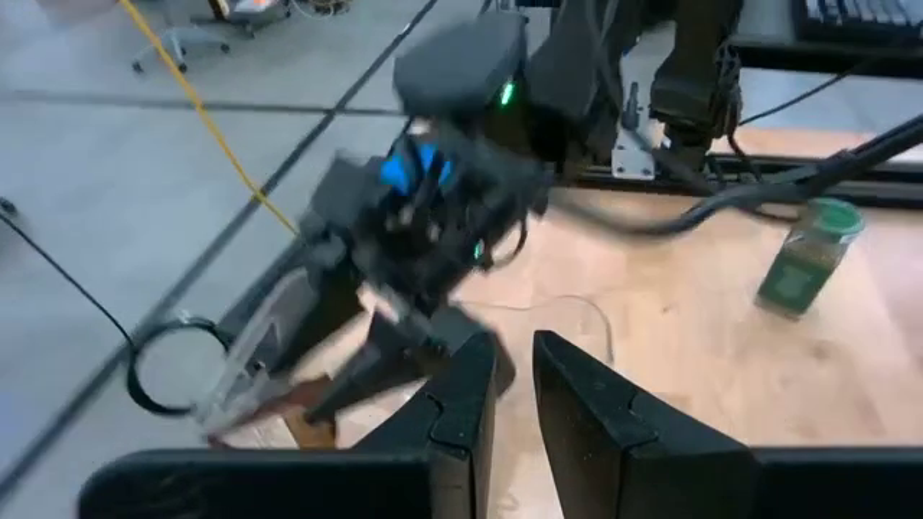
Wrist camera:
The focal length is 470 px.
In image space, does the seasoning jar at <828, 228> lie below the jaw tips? no
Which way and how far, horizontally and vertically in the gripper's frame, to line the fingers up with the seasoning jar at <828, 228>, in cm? right: 27.9 centimeters, then down: 4.4 centimeters
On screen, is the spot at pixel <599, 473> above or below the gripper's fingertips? below
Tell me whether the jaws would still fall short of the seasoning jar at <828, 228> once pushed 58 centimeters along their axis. no
